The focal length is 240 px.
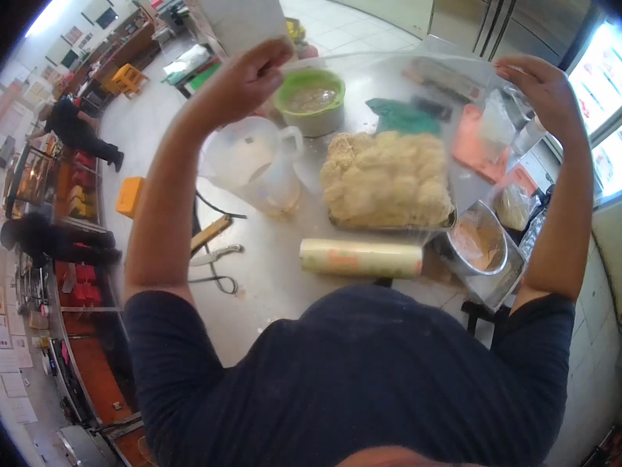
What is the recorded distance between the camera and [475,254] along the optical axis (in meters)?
0.825

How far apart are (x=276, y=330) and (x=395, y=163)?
491 millimetres

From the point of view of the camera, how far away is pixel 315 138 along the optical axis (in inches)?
30.63

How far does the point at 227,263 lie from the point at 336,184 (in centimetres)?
42.1

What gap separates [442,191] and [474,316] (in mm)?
997

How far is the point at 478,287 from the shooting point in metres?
0.864

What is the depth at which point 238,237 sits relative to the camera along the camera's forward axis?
756mm

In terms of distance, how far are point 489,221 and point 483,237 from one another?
7.7 cm

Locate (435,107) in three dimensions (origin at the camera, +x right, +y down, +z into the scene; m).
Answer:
(0.459, -0.485, 0.724)

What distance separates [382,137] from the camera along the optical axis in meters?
0.617

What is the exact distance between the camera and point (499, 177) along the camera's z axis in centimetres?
64.6

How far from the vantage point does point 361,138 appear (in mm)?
611

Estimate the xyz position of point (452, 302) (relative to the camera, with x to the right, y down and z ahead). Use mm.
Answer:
(849, 407, 1212)

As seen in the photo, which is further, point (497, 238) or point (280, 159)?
point (497, 238)

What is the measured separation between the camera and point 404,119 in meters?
0.727

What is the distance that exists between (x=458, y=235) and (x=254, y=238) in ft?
2.714

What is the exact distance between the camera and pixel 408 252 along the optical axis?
56.3 cm

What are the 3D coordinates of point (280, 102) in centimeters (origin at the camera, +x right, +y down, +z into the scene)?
(-9.7, -40.4, 65.7)

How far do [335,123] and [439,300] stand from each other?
3.848 feet
